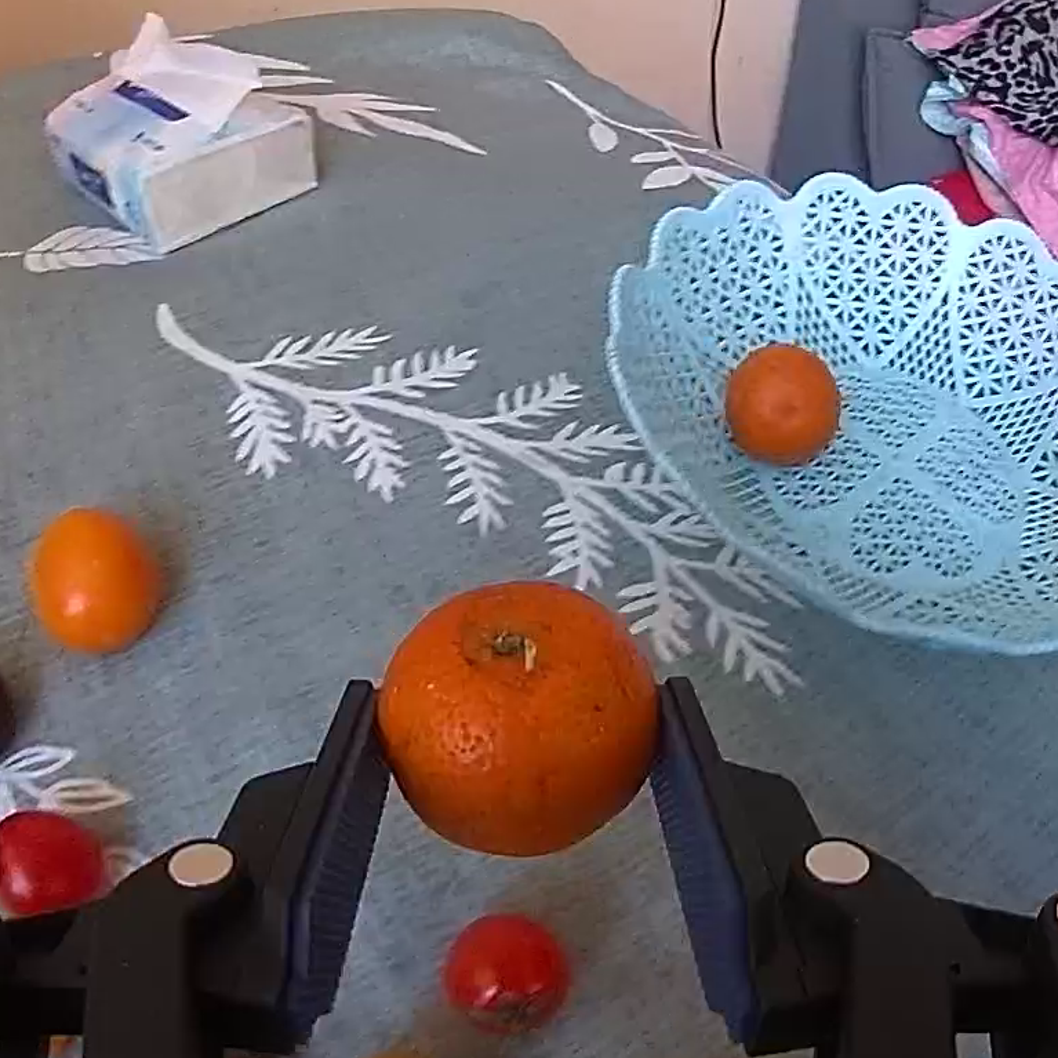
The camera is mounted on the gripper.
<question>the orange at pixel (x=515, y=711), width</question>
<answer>3.7 cm.</answer>
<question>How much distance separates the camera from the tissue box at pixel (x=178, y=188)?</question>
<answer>33.6 cm.</answer>
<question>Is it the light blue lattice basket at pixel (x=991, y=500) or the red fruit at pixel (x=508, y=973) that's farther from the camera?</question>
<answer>The light blue lattice basket.</answer>
